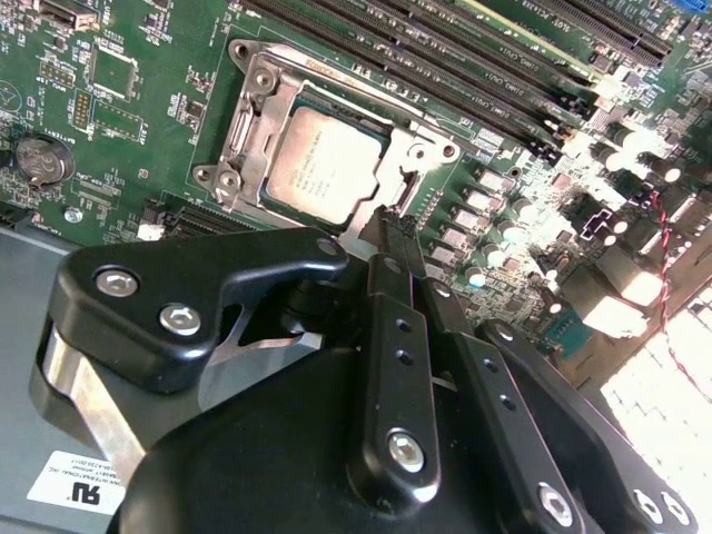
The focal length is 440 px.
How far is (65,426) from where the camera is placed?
7.9 centimetres

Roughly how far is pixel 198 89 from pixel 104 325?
0.463 feet

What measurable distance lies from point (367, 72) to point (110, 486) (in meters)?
0.174

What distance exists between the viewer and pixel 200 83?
178mm

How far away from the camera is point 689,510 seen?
0.083m

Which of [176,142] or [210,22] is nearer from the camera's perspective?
[210,22]

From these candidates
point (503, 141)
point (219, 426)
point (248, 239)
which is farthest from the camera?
point (503, 141)

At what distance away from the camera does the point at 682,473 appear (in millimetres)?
165

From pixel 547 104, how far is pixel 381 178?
73 millimetres

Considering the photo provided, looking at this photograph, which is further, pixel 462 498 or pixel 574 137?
pixel 574 137

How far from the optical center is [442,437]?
0.078m

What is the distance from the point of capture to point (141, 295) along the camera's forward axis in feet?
0.237

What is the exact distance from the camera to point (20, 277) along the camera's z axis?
0.630ft

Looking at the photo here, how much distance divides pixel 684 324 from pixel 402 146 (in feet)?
0.469

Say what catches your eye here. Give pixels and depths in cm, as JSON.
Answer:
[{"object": "cpu", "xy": [323, 168], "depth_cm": 18.7}]

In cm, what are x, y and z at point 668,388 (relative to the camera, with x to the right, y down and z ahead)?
(13.2, 5.2, 18.3)

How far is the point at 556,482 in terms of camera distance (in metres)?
0.070

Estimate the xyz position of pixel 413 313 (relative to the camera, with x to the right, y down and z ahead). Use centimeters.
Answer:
(1.3, 1.1, 10.0)
